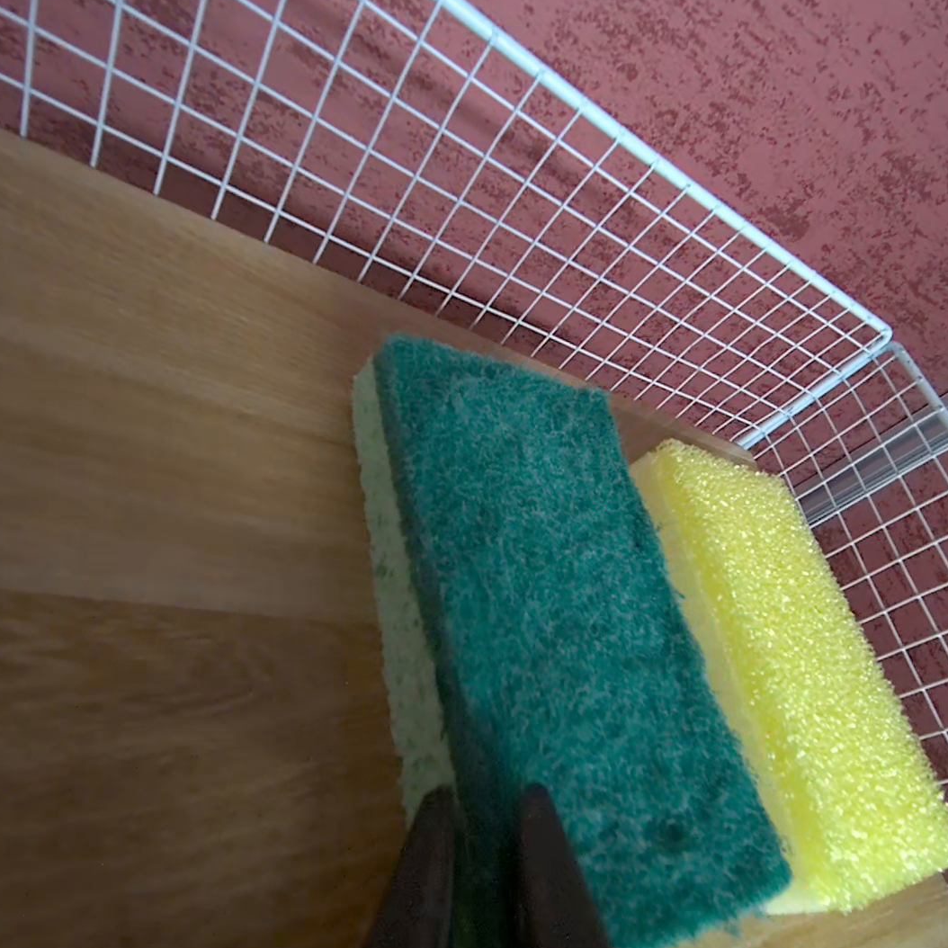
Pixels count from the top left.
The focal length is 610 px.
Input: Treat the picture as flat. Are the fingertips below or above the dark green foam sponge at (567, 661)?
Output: The fingertips appear below the dark green foam sponge at (567, 661) in the picture.
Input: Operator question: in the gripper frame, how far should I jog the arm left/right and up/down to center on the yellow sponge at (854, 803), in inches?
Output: Go 3.5 inches right and 1.7 inches down.
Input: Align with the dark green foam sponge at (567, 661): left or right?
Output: Should be right.
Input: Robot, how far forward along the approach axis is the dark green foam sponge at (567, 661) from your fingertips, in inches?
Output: 1.0 inches forward.
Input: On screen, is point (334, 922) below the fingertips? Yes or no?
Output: Yes.
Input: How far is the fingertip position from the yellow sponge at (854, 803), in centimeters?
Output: Distance is 10.4 centimeters.
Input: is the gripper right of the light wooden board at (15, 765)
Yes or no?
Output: Yes.
